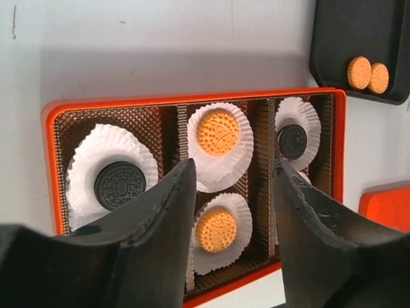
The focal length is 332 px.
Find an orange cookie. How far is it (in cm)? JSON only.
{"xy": [216, 229], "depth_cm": 36.6}
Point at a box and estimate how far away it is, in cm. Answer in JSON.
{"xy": [186, 101], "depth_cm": 28.7}
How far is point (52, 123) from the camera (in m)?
0.227
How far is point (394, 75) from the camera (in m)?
0.554
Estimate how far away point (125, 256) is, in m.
0.056
